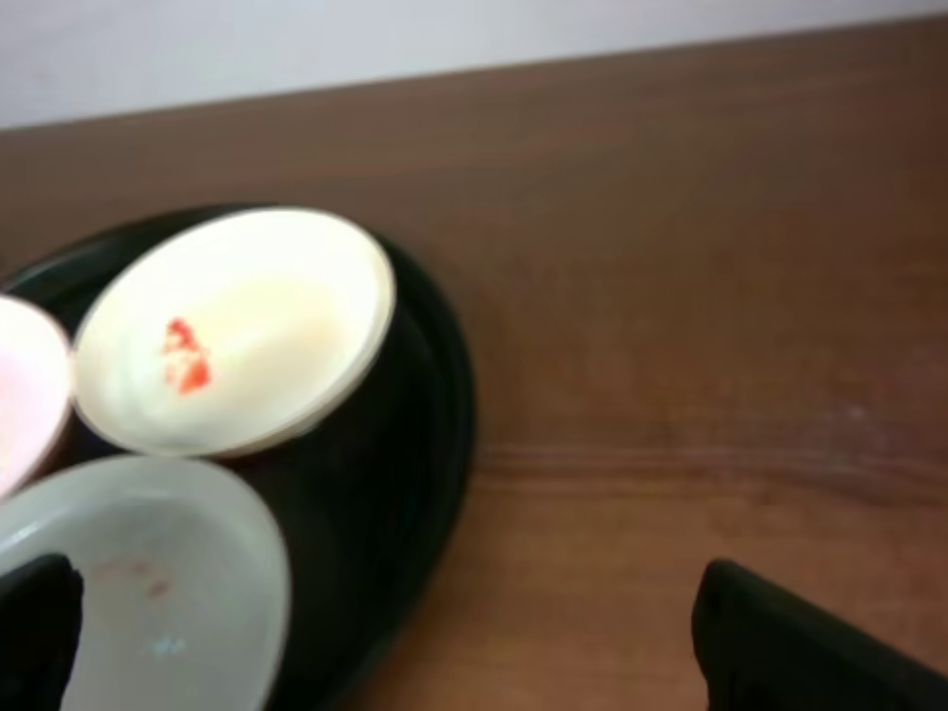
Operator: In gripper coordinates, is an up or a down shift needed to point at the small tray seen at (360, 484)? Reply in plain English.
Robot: It's down.
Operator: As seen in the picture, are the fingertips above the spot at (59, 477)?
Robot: No.
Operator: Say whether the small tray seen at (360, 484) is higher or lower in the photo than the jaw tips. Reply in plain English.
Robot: The small tray seen at (360, 484) is higher in the photo.
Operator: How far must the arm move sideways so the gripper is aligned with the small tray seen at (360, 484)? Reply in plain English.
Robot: Should be 0.5 inches to the left.
